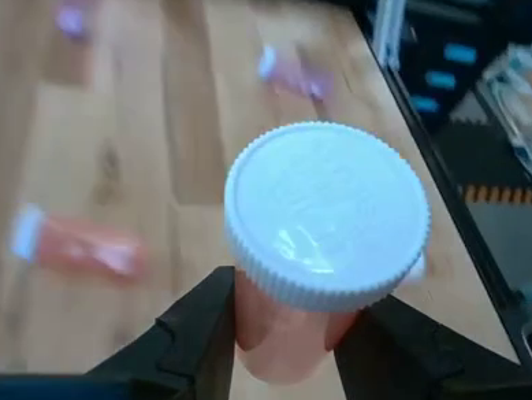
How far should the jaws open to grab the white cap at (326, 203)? 0.028 metres.
